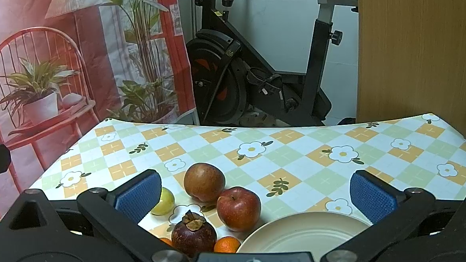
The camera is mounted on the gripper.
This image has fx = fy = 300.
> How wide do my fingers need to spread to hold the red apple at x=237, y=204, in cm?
about 5.8 centimeters
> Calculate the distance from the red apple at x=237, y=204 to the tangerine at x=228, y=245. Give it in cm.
about 5.6 centimeters
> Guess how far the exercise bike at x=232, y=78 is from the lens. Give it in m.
about 1.358 meters
